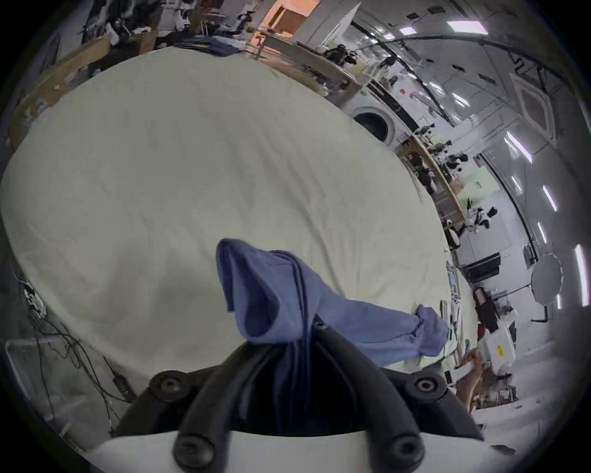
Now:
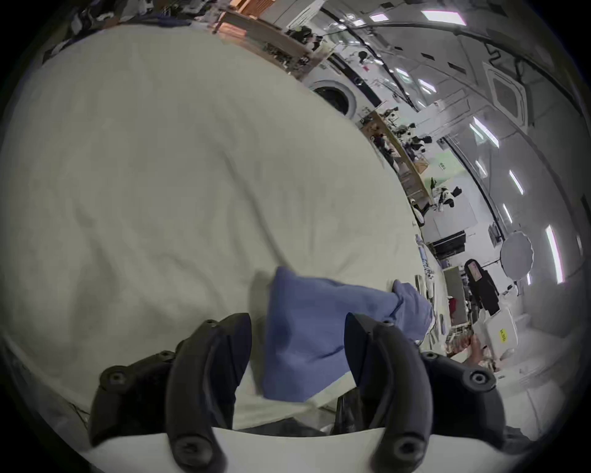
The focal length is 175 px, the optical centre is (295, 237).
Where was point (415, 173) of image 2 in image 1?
[450, 194]
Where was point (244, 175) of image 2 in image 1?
[317, 226]
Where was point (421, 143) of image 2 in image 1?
[458, 162]
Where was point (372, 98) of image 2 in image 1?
[409, 122]
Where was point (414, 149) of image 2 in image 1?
[451, 168]
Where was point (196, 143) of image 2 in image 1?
[283, 200]
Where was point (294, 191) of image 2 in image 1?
[348, 235]
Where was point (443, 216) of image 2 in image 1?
[478, 238]
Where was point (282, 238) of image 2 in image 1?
[341, 271]
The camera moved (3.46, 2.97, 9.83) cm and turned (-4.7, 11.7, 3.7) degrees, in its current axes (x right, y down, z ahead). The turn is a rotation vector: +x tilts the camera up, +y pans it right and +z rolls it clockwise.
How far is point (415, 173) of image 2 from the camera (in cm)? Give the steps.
Same point in image 1: (450, 194)
Lens distortion: too large to triangulate
Depth by eye ≈ 160.4 cm
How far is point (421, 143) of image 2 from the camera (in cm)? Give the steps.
Same point in image 1: (458, 162)
Lens distortion: too large to triangulate
Depth by eye ≈ 307.9 cm
